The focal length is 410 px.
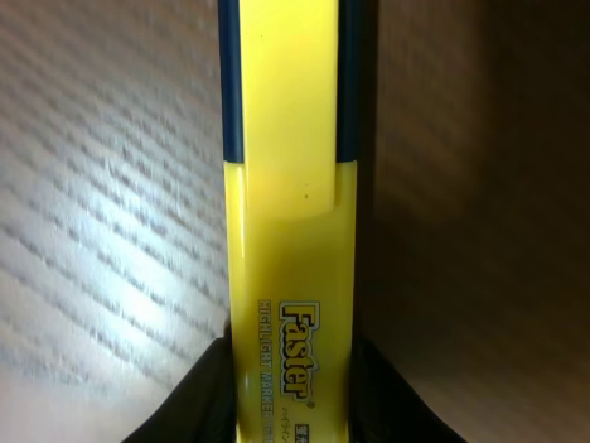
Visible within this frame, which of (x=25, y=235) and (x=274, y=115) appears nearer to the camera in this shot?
(x=274, y=115)

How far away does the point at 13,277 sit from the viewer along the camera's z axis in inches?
3.67

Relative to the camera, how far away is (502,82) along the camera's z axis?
80 mm

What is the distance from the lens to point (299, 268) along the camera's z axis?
7.5cm

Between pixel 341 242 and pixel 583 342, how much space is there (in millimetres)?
67

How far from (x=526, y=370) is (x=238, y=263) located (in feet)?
0.24

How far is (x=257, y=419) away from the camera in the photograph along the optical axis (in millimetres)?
82

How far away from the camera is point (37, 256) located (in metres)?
0.09

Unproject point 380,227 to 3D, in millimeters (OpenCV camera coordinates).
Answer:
(18, 1, 88)

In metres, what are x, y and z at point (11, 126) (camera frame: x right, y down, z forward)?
(-0.059, -0.020, 0.083)

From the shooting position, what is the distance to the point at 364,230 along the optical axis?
89 millimetres

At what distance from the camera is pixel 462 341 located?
96mm

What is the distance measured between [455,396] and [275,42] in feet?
0.30

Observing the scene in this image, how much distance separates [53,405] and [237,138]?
8.8 centimetres

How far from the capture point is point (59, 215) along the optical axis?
0.292 feet

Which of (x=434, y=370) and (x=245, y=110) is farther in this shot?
(x=434, y=370)

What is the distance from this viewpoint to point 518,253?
0.09 metres

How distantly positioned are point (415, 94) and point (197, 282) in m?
0.06

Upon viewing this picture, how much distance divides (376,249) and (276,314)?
0.03 meters

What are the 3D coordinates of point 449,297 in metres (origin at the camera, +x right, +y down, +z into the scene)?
(0.035, 0.017, 0.093)
